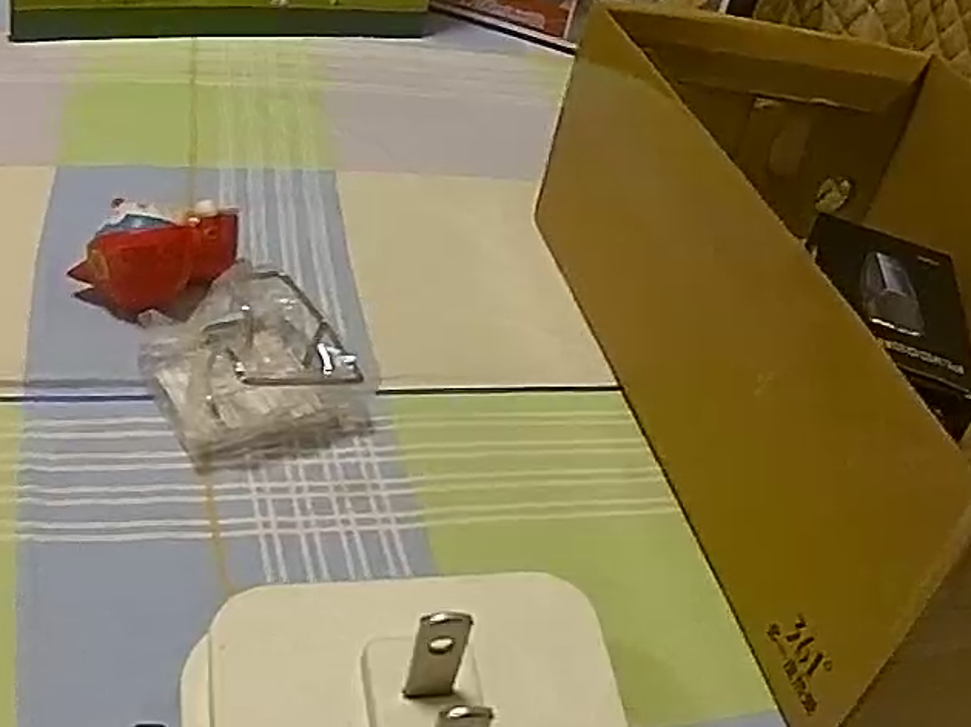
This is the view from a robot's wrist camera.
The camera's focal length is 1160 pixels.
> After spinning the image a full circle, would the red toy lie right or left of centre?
left
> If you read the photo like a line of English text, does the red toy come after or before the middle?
before
